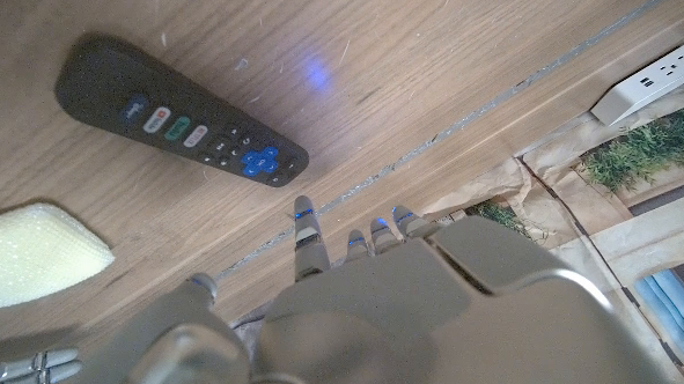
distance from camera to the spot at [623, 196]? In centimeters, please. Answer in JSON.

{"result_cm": 44.4}

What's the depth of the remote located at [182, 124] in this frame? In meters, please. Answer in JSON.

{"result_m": 0.136}

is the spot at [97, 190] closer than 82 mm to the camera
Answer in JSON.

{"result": false}

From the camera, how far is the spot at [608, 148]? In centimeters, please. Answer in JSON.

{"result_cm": 48.1}

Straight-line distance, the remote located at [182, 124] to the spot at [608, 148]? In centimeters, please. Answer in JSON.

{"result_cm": 67.7}

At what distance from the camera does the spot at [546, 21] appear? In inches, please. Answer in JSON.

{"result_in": 9.1}

